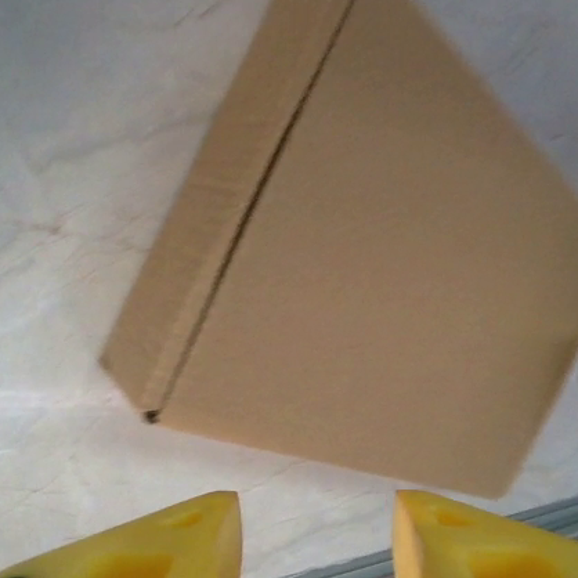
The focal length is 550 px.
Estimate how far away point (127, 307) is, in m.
0.169
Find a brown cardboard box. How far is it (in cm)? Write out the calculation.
Pixel: (374, 277)
Edges: (289, 453), (474, 73)
Size in pixels = √((474 - 289)² + (453 - 73)²) = 423 px
Actual size ≈ 13.9 cm
Depth = focal length · actual size / size in pixels = 550 · 13.9 / 423 = 18.1 cm
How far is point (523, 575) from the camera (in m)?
0.072
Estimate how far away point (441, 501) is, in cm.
8.4
